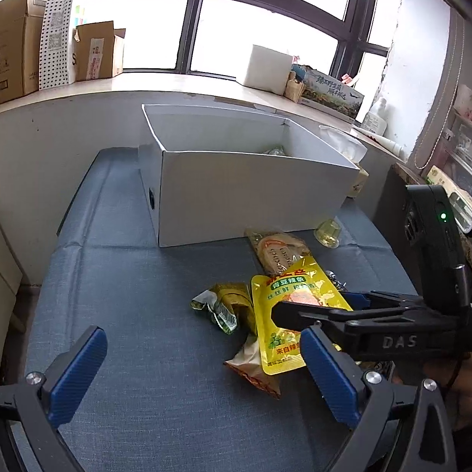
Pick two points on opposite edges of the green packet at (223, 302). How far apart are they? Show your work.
True size ≈ 4.3 cm
Edge pixels: (223, 283), (223, 331)
Apparent size = 331 - 283 = 48 px
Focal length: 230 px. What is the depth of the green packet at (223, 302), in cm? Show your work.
Distance from the camera = focal length · true size / apparent size = 230 · 4.3 / 48 = 20.6 cm
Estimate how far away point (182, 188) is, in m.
0.215
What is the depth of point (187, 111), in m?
0.328
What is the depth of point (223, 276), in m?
0.257
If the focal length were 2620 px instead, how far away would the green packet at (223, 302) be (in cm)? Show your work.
Distance from the camera = focal length · true size / apparent size = 2620 · 4.3 / 48 = 234.7 cm
